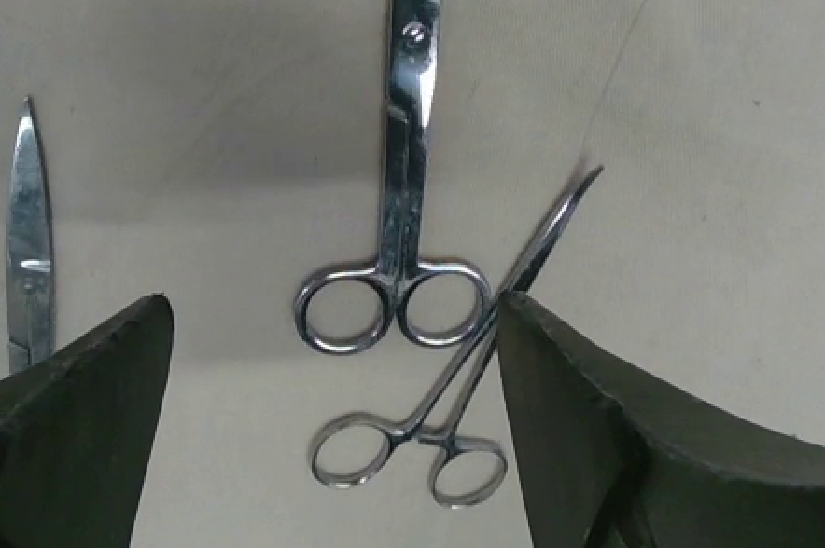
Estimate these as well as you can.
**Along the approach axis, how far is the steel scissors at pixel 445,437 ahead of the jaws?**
0.3 inches

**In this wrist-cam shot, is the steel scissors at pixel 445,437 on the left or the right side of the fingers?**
right

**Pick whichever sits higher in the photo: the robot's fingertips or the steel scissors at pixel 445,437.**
the robot's fingertips

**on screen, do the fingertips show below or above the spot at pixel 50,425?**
above

